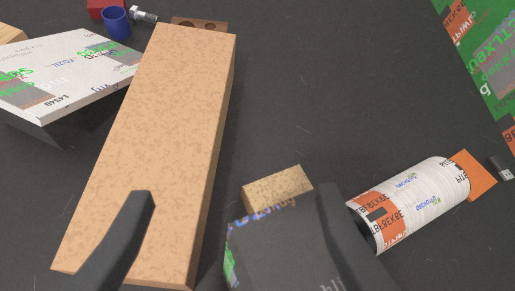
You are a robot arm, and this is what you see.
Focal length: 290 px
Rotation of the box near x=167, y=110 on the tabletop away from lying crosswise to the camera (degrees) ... 85
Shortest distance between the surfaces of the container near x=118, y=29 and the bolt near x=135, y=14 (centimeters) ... 1
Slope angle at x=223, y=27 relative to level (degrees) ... 0
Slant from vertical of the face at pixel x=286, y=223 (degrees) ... 90
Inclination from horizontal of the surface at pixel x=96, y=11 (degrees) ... 90
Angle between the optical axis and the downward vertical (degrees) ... 31
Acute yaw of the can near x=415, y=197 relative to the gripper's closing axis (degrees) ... 26
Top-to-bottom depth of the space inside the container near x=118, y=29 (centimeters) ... 3
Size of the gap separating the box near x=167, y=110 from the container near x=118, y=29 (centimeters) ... 8
